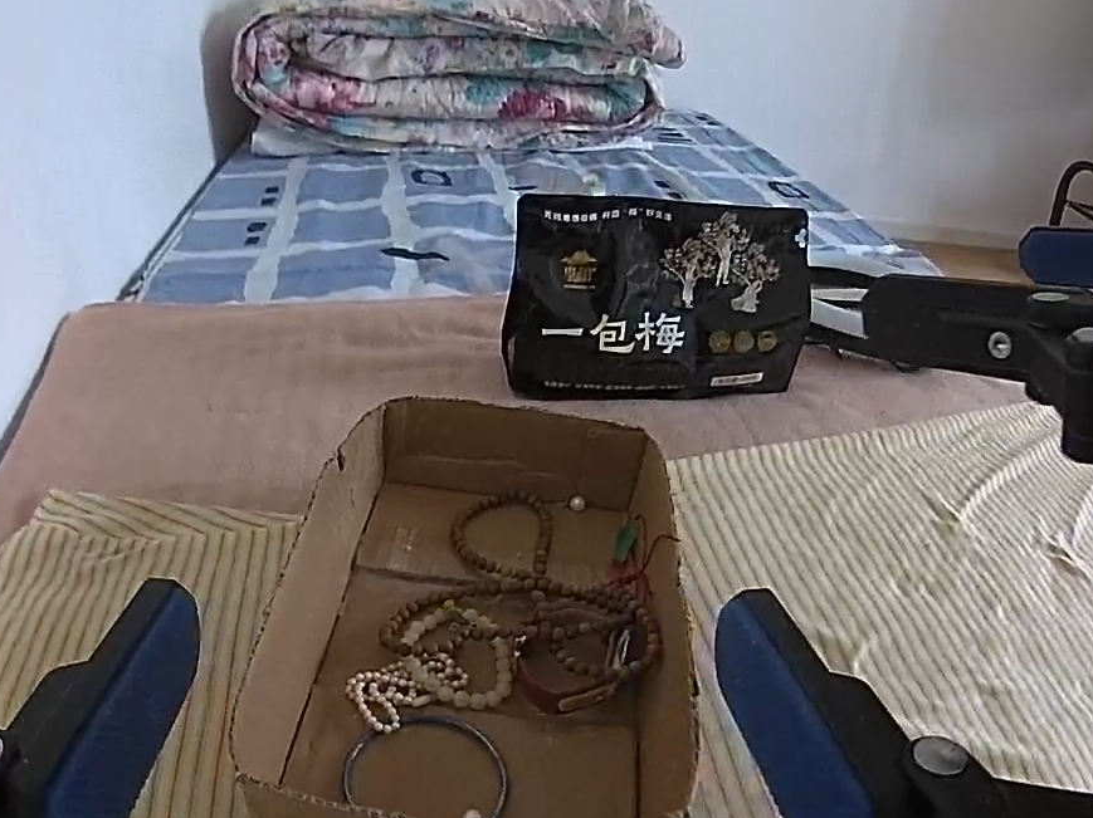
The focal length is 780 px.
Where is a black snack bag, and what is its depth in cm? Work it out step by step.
Position in the image: (632, 295)
Endpoints: (653, 396), (660, 200)
Size in the image = sqrt((660 - 653)**2 + (396 - 200)**2) = 196 px
Actual size ~ 14.7 cm
Distance from the camera = focal length * actual size / size in the image = 780 * 14.7 / 196 = 58.5 cm
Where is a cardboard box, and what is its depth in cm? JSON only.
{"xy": [604, 778], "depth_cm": 30.6}
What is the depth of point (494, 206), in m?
0.99
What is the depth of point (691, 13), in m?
1.59
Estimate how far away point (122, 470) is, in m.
0.49
